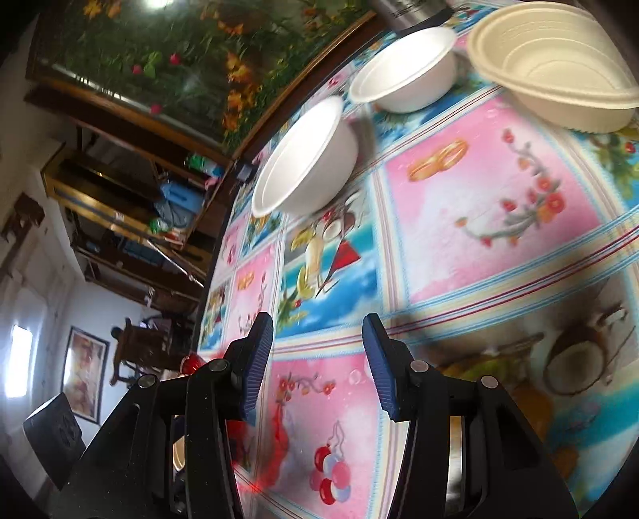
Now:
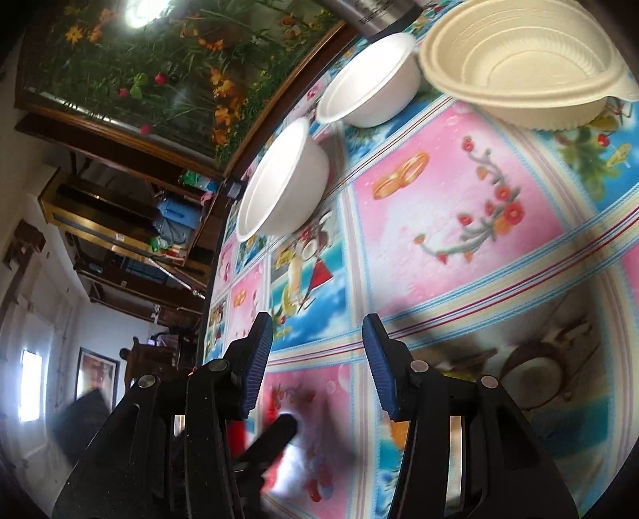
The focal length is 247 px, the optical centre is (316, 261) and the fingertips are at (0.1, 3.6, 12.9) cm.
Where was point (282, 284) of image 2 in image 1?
[298, 266]
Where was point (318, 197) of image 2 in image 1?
[345, 178]
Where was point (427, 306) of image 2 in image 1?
[471, 289]
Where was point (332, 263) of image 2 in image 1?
[360, 244]
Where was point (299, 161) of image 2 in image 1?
[332, 138]
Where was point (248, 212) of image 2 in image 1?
[265, 191]
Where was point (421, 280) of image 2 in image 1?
[465, 262]
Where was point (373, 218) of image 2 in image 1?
[408, 200]
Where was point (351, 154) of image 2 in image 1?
[382, 138]
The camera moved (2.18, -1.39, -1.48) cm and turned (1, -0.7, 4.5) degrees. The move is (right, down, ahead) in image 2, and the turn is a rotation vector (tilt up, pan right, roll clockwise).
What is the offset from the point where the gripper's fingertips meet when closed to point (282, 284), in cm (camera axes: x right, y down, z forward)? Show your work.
In image 1: (298, 266)
Lens distortion: small
Without the rotation = (298, 266) rotated by (-1, 0.7, -4.5) degrees = (302, 272)
Disparity in x = 302 - 282 = 20 px
Pixels from centre = 302 - 316 = -14 px
Depth = (focal length * move right - pixels from centre * move ahead) / disparity = (247 * 2.18 - (-14) * (-1.48)) / 20 = (538.46 - 20.72) / 20 = 517.74 / 20 = 25.9 cm
Right of the camera = (x - centre x) * depth / focal length = (282 - 316) * 25.9 / 247 = -3.6 cm
Down from the camera = (y - centre y) * depth / focal length = (284 - 261) * 25.9 / 247 = 2.4 cm
From the fingertips = (right, down, depth) - fingertips = (-3.6, 2.4, 25.9) - (0.1, 3.6, 12.9) = (-3.7, -1.2, 13.0) cm
Between the fingers? no
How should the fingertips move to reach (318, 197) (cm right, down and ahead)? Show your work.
In image 1: (345, 178)
Lens distortion: too large to triangulate
Depth: about 22.9 cm
Right of the camera = (x - centre x) * depth / focal length = (318 - 316) * 22.9 / 247 = 0.2 cm
Down from the camera = (y - centre y) * depth / focal length = (197 - 261) * 22.9 / 247 = -5.9 cm
From the fingertips = (right, down, depth) - fingertips = (0.2, -5.9, 22.9) - (0.1, 3.6, 12.9) = (0.1, -9.5, 10.0) cm
Between the fingers? no
